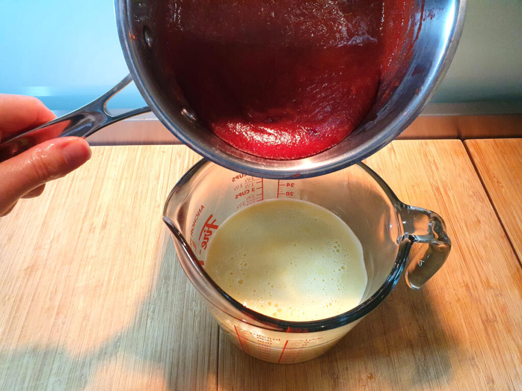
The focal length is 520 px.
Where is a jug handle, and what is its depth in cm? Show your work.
Pixel: (433, 241)
Opposite edges: (422, 208), (425, 282)
Size in the image = √((425 − 422)² + (282 − 208)²) = 74 px
Real size ≈ 5.2 cm
Depth = focal length × real size / size in the image = 520 × 5.2 / 74 = 36.5 cm
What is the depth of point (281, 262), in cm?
42.6
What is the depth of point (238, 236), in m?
0.445
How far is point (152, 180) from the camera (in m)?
0.510
